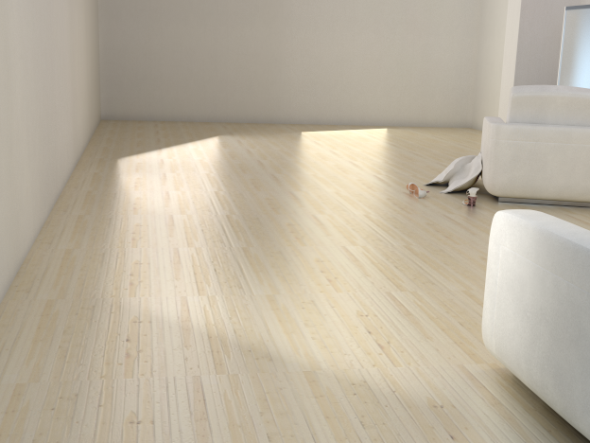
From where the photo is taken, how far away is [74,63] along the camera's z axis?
7.26 m

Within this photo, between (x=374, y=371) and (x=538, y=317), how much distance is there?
63 cm

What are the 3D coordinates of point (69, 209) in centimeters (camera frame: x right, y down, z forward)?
(-142, -7, 536)

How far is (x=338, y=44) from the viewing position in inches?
475

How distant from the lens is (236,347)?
2.97 m

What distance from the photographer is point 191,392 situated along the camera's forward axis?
2569 millimetres

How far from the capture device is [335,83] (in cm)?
1215

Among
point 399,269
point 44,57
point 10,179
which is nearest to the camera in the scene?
point 10,179

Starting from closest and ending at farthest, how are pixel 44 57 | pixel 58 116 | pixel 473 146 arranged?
pixel 44 57
pixel 58 116
pixel 473 146

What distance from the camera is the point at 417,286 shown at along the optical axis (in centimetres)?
383

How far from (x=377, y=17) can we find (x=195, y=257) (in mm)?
8589

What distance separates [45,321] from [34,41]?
202cm

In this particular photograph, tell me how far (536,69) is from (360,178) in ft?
11.4

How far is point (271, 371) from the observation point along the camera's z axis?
2.75m

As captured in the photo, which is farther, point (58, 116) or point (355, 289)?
point (58, 116)

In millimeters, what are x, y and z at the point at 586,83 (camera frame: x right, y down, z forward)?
(2769, -1306, 7921)

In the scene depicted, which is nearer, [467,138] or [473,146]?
[473,146]

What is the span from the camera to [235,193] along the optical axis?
6158 mm

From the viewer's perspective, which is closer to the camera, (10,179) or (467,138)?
(10,179)

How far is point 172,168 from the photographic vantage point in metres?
7.28

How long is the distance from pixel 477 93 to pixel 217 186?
694 cm

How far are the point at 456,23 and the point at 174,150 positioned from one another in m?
5.61

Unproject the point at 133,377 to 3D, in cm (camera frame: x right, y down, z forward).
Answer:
(-51, 50, 268)
